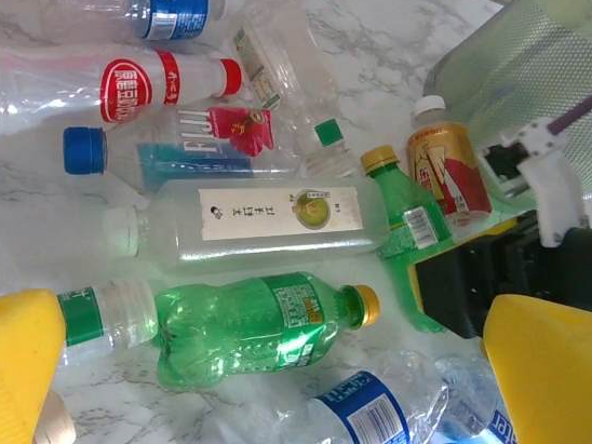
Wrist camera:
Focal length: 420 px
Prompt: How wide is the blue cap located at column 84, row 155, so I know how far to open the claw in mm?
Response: 24 millimetres or so.

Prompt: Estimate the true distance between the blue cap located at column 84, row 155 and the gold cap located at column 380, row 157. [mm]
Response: Approximately 239 millimetres.

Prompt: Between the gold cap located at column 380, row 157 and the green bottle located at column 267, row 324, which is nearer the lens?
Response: It looks like the green bottle is nearer.

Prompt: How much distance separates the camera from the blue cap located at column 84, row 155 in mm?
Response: Maybe 261 millimetres.

